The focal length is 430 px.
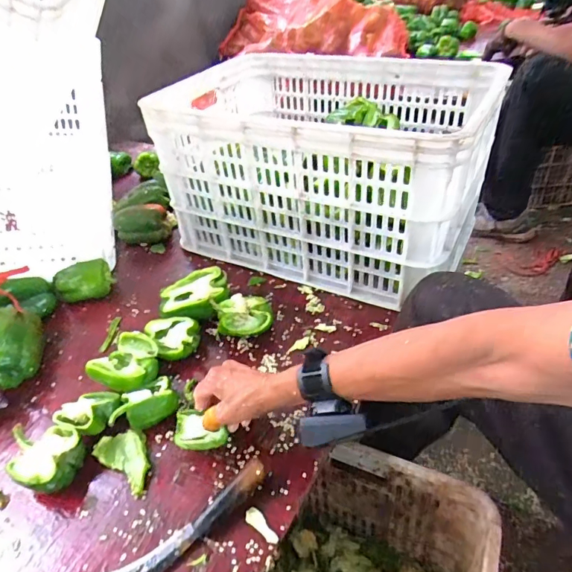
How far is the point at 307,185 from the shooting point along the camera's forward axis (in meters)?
0.64

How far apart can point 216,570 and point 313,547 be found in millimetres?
321

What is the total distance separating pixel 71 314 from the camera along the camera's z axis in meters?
0.76

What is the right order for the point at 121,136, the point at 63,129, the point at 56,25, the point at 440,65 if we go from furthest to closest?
the point at 121,136 → the point at 63,129 → the point at 56,25 → the point at 440,65

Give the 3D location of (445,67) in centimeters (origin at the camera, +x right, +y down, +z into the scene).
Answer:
(28.6, -39.1, 77.6)

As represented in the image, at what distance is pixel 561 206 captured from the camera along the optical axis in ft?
4.68

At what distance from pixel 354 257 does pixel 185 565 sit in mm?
445

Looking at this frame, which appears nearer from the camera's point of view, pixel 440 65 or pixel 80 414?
pixel 80 414

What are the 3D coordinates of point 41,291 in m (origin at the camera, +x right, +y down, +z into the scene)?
(-0.419, 0.010, 0.744)

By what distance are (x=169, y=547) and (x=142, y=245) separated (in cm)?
59.2

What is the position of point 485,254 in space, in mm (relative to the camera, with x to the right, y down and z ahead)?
(610, -97, 1325)

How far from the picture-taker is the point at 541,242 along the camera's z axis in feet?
4.37

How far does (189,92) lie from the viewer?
0.84 m

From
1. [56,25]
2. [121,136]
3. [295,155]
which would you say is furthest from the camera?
[121,136]

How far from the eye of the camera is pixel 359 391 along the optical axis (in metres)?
0.42

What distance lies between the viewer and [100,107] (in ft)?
3.37

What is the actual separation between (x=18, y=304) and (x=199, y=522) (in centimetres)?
48.1

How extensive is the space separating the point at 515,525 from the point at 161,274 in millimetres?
746

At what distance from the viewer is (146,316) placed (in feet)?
2.38

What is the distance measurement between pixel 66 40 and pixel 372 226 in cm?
77.3

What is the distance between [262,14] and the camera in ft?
6.35

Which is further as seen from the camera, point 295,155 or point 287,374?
point 295,155
